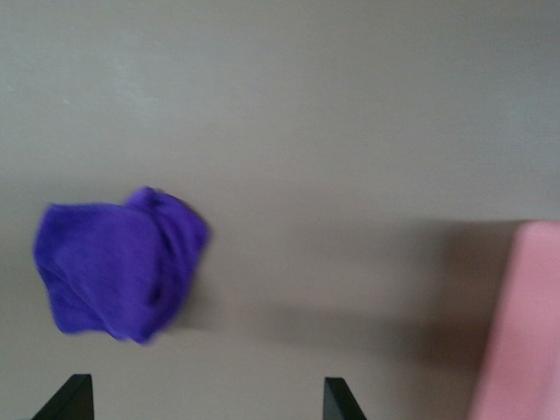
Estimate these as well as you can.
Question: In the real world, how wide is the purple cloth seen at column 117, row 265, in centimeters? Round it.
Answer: 16cm

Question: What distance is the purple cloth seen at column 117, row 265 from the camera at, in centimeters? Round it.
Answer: 32cm

